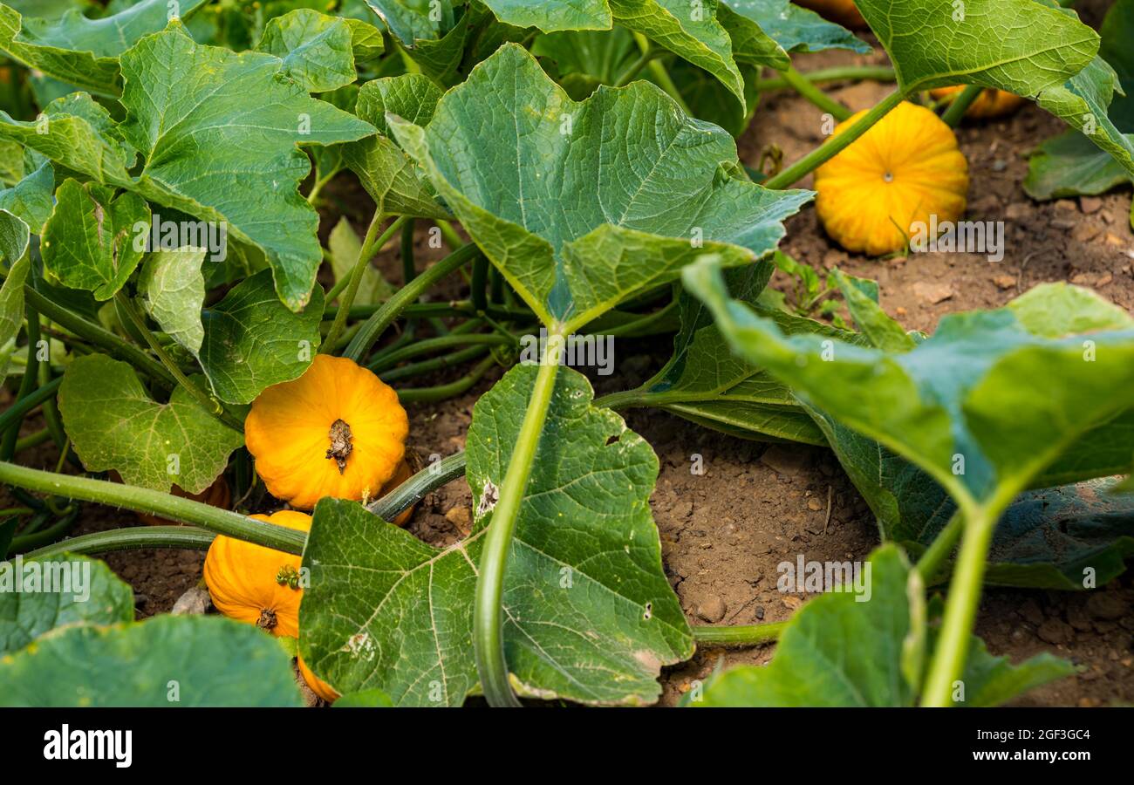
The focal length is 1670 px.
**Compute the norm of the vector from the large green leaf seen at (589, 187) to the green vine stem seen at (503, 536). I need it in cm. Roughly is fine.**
30 cm

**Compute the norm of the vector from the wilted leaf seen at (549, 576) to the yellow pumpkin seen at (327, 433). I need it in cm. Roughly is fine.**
24 cm

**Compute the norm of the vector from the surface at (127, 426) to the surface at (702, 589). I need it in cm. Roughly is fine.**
47 cm

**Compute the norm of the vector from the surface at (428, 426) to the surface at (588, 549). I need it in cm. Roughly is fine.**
34 cm

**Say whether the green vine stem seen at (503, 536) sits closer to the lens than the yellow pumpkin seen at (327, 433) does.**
yes

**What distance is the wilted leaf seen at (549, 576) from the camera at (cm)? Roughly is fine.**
118 cm

